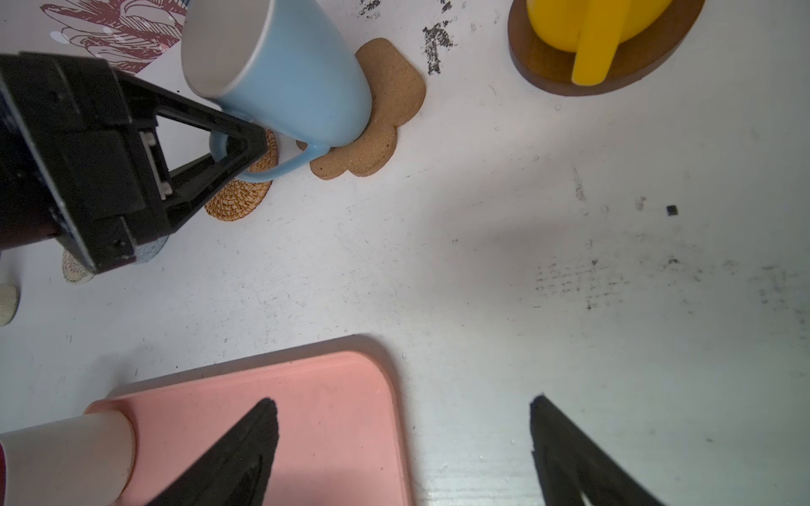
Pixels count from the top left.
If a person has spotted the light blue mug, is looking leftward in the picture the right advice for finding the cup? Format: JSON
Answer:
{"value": "no"}
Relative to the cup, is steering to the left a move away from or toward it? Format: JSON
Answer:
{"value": "away from"}
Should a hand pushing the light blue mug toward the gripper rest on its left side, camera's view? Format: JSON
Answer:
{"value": "yes"}
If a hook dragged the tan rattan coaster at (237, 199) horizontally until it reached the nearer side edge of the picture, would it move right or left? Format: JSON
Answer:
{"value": "left"}
